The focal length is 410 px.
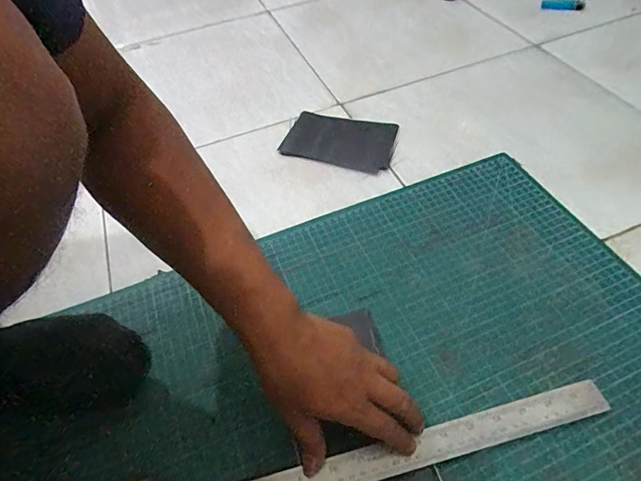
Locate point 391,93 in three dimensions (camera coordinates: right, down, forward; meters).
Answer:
(0.120, -0.247, 0.688)

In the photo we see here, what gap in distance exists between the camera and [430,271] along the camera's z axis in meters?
0.48

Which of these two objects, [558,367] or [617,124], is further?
[617,124]

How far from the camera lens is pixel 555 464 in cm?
34.6

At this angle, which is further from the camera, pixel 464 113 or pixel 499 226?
pixel 464 113

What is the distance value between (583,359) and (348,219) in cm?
29.4

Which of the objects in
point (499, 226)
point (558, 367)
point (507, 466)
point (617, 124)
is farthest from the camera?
point (617, 124)

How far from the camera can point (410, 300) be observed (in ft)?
1.51

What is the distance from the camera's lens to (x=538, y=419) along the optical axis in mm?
364

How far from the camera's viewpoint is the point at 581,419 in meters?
0.36

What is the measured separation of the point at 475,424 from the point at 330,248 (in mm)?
244

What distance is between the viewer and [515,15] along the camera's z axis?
85.9 centimetres

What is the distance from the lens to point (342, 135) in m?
0.63

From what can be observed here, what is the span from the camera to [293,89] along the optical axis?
0.74 m

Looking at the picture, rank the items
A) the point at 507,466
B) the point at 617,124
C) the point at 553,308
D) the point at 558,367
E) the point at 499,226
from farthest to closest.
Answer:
the point at 617,124 → the point at 499,226 → the point at 553,308 → the point at 558,367 → the point at 507,466

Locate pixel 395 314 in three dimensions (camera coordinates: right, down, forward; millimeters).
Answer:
(83, 82, 449)

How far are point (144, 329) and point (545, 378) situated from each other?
16.44 inches

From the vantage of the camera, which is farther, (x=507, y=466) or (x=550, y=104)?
(x=550, y=104)

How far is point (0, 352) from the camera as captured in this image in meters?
0.39

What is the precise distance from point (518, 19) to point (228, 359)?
89.1 cm

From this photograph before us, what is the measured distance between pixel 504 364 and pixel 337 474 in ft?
0.63

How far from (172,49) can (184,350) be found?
0.64m

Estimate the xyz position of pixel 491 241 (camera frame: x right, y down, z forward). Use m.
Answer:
(0.208, 0.001, 0.496)
